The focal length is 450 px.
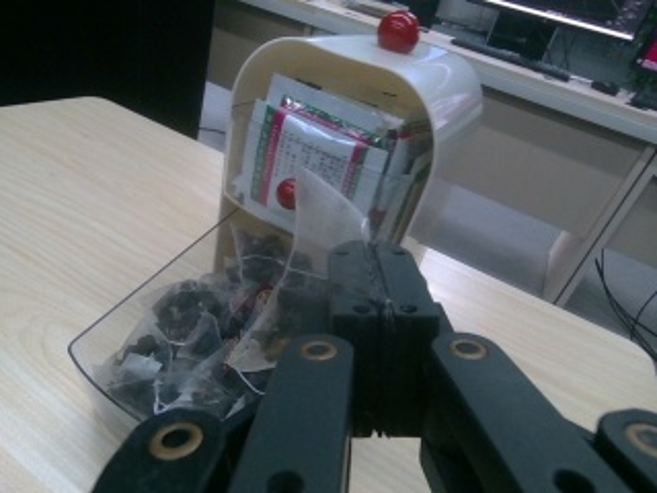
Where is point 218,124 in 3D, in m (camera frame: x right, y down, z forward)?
(-0.547, -0.609, 2.217)

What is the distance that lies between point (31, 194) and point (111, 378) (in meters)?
0.28

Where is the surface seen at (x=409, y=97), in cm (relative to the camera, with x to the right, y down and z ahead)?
(4.2, -7.6, 22.8)

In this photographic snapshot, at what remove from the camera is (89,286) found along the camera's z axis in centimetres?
34.3

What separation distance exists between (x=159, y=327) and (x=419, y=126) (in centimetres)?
18.9

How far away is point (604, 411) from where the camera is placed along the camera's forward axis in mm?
367

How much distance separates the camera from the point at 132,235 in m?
0.41

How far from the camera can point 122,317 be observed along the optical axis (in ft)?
0.81

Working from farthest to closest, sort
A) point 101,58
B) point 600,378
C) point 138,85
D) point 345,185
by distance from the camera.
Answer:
point 138,85 → point 101,58 → point 600,378 → point 345,185

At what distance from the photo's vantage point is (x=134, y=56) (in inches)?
47.68

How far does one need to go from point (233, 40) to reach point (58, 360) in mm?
1588

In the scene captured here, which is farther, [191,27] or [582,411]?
[191,27]

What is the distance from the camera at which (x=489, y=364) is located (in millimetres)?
68

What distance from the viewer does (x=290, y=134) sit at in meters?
0.24

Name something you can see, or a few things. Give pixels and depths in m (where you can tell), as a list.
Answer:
- small clear sachet (325, 220)
- dispenser (356, 124): 0.253 m
- clear drawer (150, 344)
- red knob (397, 29): 0.268 m

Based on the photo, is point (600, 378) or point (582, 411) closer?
point (582, 411)

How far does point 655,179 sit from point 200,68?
4.758 feet

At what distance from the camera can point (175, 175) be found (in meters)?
0.52
